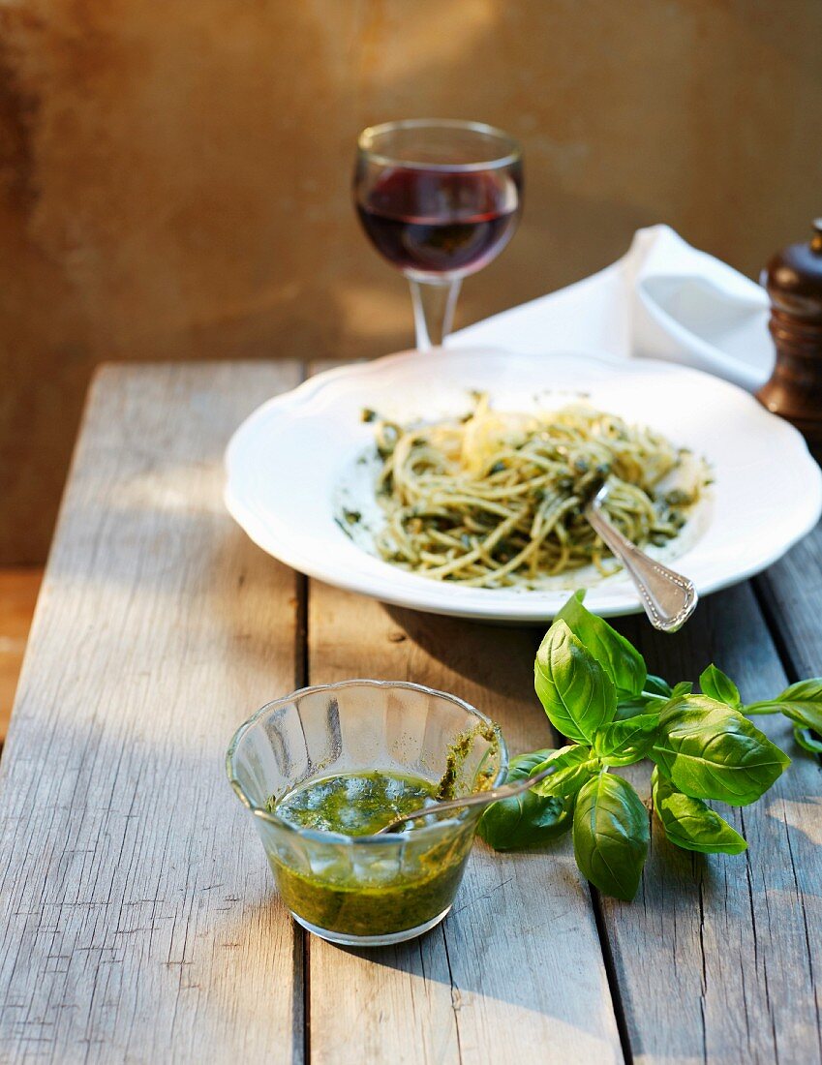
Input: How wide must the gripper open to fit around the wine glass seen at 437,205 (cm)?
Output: 8.7
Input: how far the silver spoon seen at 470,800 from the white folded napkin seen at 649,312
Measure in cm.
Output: 48.2
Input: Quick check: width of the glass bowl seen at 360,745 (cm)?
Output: 9.2
